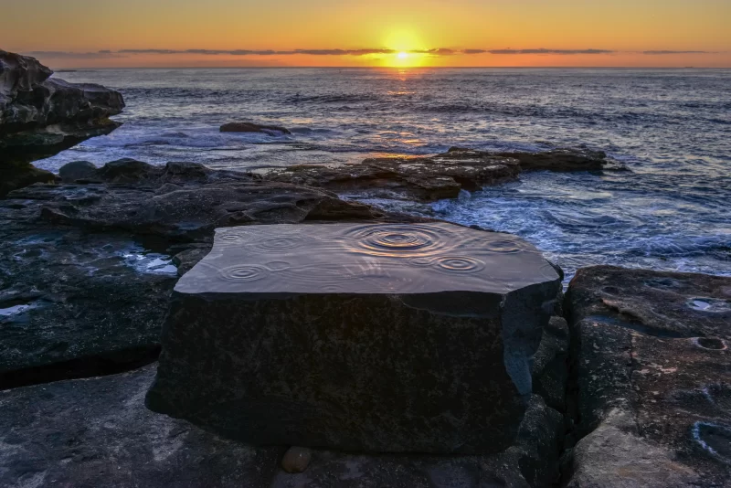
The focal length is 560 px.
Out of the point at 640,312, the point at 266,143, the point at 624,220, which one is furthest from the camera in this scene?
the point at 266,143

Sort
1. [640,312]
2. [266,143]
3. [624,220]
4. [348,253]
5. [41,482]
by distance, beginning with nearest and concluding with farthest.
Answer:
[41,482] → [348,253] → [640,312] → [624,220] → [266,143]

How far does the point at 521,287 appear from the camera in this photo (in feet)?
7.82

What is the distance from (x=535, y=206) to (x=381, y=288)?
6.65 metres

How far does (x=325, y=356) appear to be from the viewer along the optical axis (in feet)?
7.91

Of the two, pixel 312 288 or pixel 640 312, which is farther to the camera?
pixel 640 312

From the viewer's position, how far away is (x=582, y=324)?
3.38 metres

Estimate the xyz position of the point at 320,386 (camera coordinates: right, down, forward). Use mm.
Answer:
(-199, 626, 2473)

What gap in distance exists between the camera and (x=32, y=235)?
16.0 feet

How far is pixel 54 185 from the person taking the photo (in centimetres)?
676

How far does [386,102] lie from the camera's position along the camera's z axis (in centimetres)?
3428

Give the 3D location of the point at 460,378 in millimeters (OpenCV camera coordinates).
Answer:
(405, 577, 2402)

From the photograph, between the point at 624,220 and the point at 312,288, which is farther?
the point at 624,220

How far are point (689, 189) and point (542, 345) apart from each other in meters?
8.17

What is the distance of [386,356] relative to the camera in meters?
2.38

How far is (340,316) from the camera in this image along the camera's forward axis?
91.7 inches

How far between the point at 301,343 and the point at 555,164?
10622mm

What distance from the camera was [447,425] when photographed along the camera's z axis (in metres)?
2.47

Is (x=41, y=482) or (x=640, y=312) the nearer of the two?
(x=41, y=482)

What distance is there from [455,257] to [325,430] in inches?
40.1

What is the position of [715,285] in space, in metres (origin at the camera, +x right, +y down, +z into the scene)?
(2.38, 0.28, 3.83)

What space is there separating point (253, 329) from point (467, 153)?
34.0 ft

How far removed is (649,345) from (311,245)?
76.3 inches
